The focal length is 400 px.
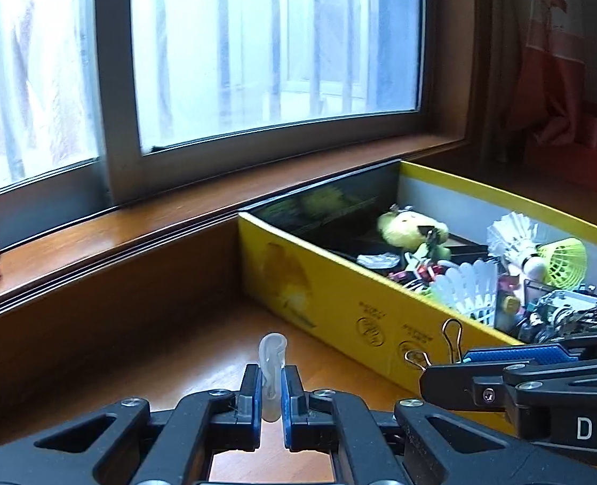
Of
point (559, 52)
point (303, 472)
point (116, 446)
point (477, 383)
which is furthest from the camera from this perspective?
point (559, 52)

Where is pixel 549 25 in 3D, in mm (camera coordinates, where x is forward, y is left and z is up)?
(742, -631, 555)

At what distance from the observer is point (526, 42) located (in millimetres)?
767

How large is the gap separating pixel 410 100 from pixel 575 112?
1.719 feet

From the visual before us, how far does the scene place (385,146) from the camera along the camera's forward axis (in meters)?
0.671

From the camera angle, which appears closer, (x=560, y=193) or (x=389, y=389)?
(x=389, y=389)

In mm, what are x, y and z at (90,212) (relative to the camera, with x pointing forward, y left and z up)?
(405, 231, 38)

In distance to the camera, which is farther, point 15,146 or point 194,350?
point 15,146

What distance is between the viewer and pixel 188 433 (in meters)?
0.075

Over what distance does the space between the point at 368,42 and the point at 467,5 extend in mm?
252

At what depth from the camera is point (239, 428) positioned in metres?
0.090

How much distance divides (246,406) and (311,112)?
66.3 centimetres

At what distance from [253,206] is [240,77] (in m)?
0.300

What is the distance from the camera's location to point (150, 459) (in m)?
0.064

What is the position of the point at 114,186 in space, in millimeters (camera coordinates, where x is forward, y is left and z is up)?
(386, 192, 62)

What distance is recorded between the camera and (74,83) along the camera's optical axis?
0.359 meters

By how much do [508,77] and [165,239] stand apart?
0.918m

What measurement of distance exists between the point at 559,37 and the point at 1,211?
3.837 feet

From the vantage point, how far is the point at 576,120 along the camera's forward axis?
2.873 feet

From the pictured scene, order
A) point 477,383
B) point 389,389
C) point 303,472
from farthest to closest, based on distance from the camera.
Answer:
point 389,389
point 303,472
point 477,383

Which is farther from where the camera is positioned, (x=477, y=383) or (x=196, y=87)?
(x=196, y=87)

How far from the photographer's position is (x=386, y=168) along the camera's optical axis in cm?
56.1

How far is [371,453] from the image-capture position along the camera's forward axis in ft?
0.224
